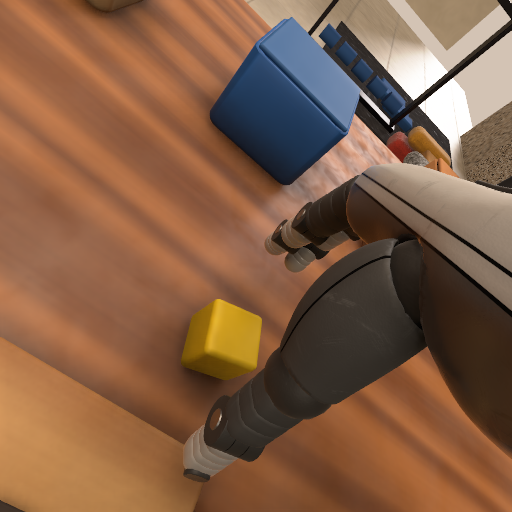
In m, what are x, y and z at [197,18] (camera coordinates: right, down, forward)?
(-0.057, -0.231, 0.347)

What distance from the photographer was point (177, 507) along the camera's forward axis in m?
0.144

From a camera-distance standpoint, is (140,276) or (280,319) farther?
(280,319)

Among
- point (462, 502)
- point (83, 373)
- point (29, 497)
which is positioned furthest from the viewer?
point (462, 502)

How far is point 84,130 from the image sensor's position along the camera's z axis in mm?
213

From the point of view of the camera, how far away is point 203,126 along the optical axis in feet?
0.918

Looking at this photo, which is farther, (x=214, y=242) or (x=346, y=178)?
(x=346, y=178)

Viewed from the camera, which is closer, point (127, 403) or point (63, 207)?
point (127, 403)

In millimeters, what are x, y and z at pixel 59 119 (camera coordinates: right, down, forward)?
(-114, -79, 206)

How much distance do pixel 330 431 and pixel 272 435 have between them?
0.129 meters

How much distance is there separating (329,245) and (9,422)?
0.529 feet

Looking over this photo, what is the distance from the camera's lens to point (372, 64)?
126.88 inches

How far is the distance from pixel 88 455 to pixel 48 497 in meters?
0.016

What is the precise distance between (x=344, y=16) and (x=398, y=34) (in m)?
1.609

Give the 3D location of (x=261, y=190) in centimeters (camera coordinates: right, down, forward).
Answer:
(0.4, -5.3, 28.7)

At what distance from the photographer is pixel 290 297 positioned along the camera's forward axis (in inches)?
9.97

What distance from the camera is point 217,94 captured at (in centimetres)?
31.0

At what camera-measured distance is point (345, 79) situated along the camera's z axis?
0.983ft

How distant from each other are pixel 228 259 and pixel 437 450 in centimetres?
22.0

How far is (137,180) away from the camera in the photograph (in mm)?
219

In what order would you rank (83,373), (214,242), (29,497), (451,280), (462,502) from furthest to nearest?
(462,502)
(214,242)
(83,373)
(29,497)
(451,280)

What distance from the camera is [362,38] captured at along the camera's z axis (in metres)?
3.507
